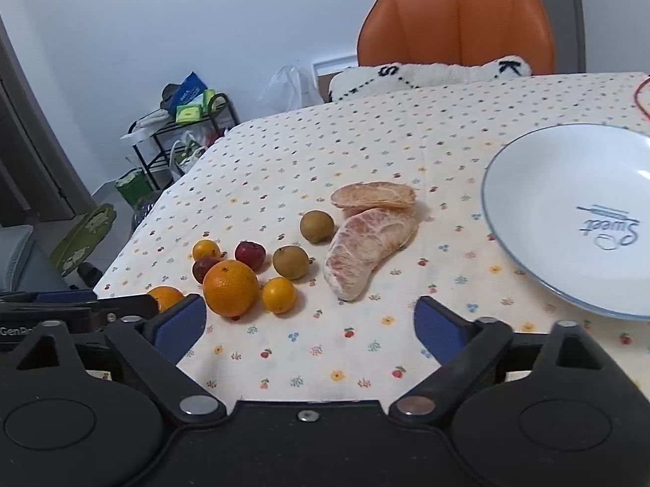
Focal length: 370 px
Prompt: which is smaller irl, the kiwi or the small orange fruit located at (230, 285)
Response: the kiwi

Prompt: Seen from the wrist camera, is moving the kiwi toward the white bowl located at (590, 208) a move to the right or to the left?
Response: right

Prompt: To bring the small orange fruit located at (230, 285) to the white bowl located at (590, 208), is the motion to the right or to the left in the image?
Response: right

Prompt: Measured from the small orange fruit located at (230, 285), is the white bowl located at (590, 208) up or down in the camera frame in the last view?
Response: up

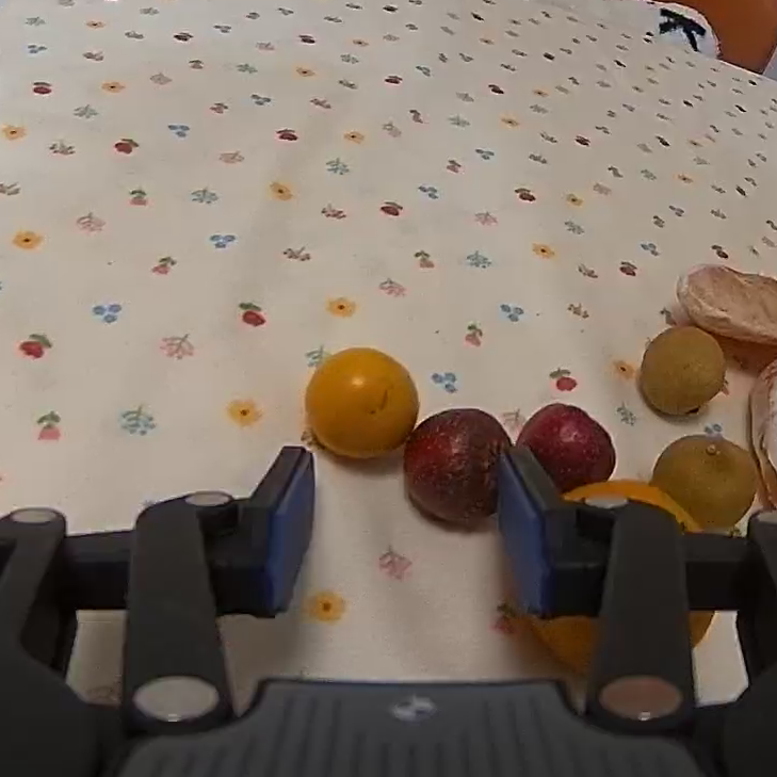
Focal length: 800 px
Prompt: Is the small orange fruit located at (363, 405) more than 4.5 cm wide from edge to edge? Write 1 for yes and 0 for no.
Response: 0

